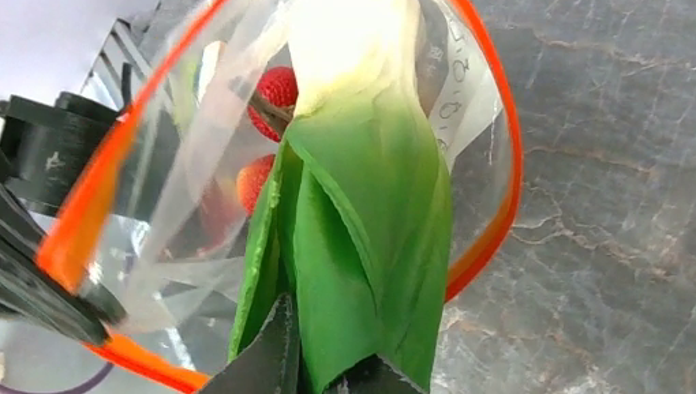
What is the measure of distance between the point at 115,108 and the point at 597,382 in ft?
1.872

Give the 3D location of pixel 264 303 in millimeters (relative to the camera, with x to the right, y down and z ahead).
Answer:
(-18, 23, 125)

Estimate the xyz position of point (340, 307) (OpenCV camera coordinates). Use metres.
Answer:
(-0.001, 0.020, 0.103)

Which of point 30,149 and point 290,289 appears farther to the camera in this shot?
point 30,149

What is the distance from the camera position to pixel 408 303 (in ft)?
0.401

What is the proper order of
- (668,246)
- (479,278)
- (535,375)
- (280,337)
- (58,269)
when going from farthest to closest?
1. (479,278)
2. (535,375)
3. (668,246)
4. (58,269)
5. (280,337)

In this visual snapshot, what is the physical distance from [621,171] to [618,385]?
0.095 m

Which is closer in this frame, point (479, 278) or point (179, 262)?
point (179, 262)

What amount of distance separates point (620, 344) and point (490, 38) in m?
0.178

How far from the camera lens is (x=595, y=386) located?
255 mm

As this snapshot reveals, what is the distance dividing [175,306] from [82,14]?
2.066ft

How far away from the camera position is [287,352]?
0.100 metres

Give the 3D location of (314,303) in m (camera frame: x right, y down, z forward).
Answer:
(-0.006, 0.019, 0.106)

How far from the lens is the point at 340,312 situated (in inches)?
4.04

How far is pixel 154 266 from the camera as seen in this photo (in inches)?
6.45

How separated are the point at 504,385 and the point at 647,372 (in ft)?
0.211

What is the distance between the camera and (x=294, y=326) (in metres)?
0.112

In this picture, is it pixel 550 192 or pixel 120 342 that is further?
pixel 550 192

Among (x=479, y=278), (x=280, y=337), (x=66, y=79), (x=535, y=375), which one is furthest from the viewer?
(x=66, y=79)

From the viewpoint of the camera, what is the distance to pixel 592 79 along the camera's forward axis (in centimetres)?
29.4

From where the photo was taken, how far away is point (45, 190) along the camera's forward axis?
0.393 meters

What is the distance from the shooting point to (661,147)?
0.265 metres

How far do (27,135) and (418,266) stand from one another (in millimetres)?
359
